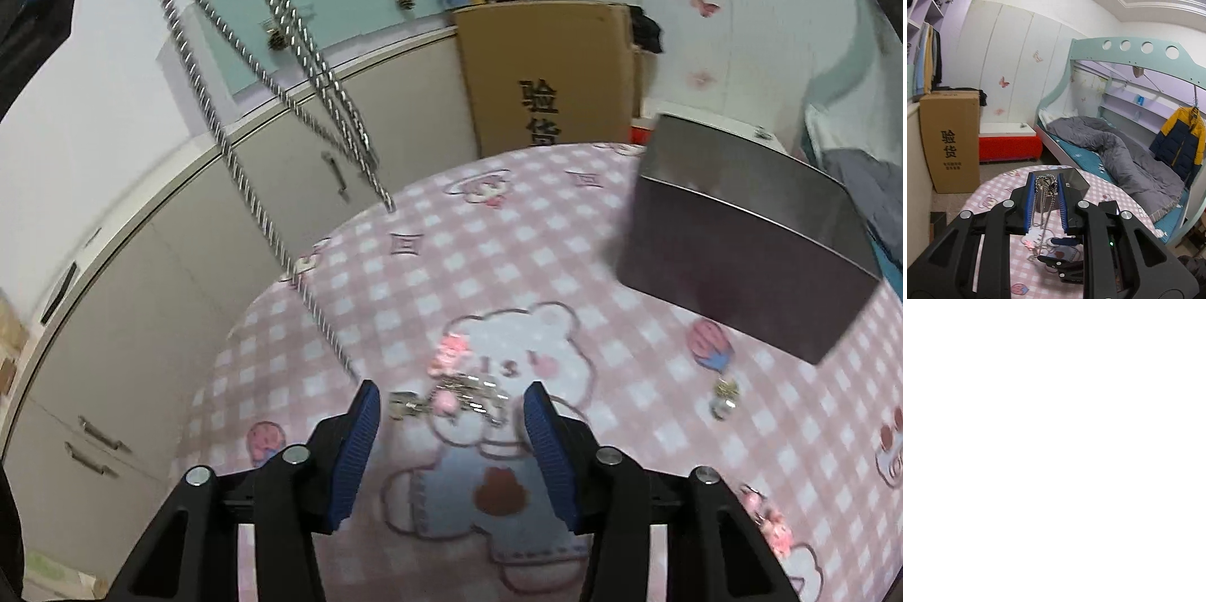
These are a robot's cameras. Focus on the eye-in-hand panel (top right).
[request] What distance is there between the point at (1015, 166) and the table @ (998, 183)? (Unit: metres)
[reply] 1.25 meters
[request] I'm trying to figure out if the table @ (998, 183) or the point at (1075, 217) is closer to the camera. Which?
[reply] The point at (1075, 217)
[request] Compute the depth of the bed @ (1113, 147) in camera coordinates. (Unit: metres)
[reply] 1.22 meters
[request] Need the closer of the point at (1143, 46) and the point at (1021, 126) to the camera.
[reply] The point at (1143, 46)
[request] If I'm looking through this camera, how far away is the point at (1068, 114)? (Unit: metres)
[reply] 2.04 meters
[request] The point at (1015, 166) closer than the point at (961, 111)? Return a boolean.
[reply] False
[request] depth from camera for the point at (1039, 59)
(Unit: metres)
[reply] 1.45 meters
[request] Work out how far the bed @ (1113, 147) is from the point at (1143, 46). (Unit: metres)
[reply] 0.98 meters
